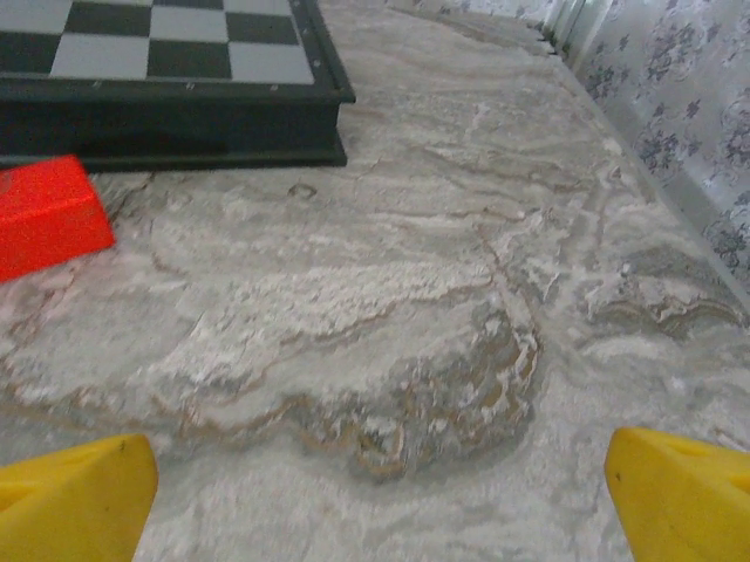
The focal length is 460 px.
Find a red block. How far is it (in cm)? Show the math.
Location: (53, 219)
Edge pixels: (27, 166), (58, 262)
Span in the image = √((58 - 27)² + (262 - 166)²) = 101 px
True span ≈ 3.9 cm
Distance from the camera = focal length × true span / span in the image = 460 × 3.9 / 101 = 17.8 cm
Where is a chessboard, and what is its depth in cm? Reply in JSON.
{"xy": [178, 59], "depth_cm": 23.0}
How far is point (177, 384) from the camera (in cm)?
16.7
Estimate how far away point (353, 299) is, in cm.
20.5
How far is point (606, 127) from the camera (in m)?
0.347
